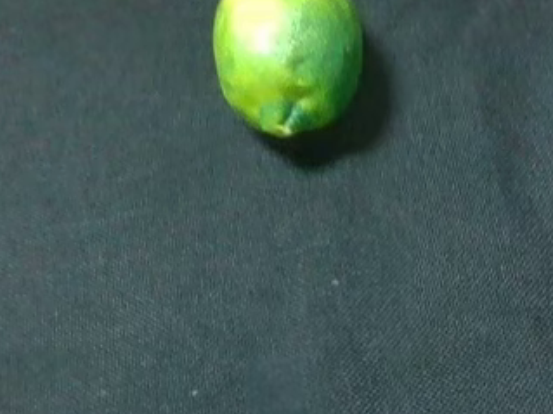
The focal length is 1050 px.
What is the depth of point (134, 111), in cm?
47.9
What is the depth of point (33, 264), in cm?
44.6
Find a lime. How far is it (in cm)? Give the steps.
Position in the image: (286, 44)
Edges: (212, 45), (364, 45)
Size in pixels = 364 − 212 = 152 px
Real size ≈ 6.3 cm
Depth = focal length × real size / size in pixels = 1050 × 6.3 / 152 = 43.5 cm
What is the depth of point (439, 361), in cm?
41.2
